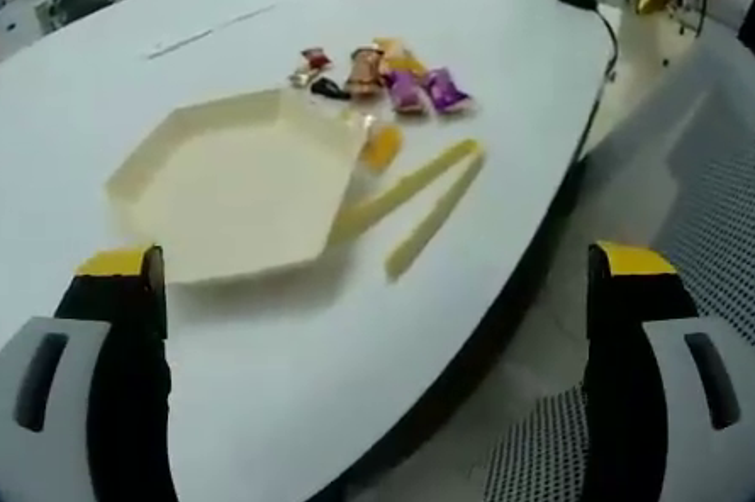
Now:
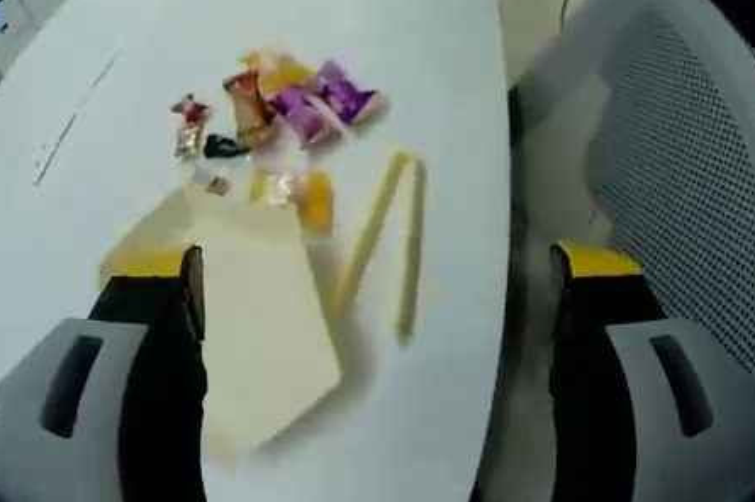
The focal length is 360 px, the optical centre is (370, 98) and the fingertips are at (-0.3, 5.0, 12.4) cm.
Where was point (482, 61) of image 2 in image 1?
[569, 112]
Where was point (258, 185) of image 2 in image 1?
[345, 113]
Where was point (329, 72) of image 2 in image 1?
[441, 72]
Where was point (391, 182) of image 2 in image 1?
[451, 157]
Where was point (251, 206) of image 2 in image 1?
[331, 121]
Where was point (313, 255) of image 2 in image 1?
[353, 178]
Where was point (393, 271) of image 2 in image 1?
[414, 219]
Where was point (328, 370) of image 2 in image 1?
[314, 248]
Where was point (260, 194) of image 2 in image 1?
[343, 118]
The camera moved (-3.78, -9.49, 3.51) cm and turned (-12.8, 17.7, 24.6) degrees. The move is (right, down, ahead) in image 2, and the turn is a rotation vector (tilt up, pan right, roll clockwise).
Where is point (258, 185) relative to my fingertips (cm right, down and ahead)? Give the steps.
Match in image 1: (345, 113)
Lens distortion: small
With the camera's turn undone = (345, 113) rotated by (12.8, -17.7, -24.6) degrees = (221, 67)
Disparity in y = 67 - 185 = -118 px
Pixels from centre = 67 - 98 = -31 px
Depth = (focal length · move down - pixels from centre · move ahead) / disparity = (360 · (-9.49) - (-31) · 3.51) / (-118) = (-3416.4 - (-108.81)) / (-118) = -3307.59 / (-118) = 28.0 cm
Right of the camera ≈ -9.3 cm
Down from the camera ≈ 7.3 cm
From the fingertips = (right, down, depth) - fingertips = (-9.3, 7.3, 28.0) - (-0.3, 5.0, 12.4) = (-9.0, 2.3, 15.6) cm
If I closed now, would that point be between the fingertips? no
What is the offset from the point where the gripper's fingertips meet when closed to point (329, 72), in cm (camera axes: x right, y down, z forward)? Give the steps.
Match in image 1: (441, 72)
Lens distortion: small
With the camera's turn undone = (441, 72) rotated by (12.8, -17.7, -24.6) degrees = (297, -14)
Disparity in y = -14 - 72 = -86 px
Pixels from centre = -14 - 98 = -112 px
Depth = (focal length · move down - pixels from centre · move ahead) / disparity = (360 · (-9.49) - (-112) · 3.51) / (-86) = (-3416.4 - (-393.12)) / (-86) = -3023.28 / (-86) = 35.2 cm
Right of the camera = (x - centre x) · depth / focal length = (329 - 370) · 35.2 / 360 = -4.0 cm
Down from the camera = (y - centre y) · depth / focal length = (72 - 98) · 35.2 / 360 = -2.5 cm
From the fingertips = (right, down, depth) - fingertips = (-4.0, -2.5, 35.2) - (-0.3, 5.0, 12.4) = (-3.7, -7.5, 22.8) cm
If I closed now, would that point be between the fingertips? no
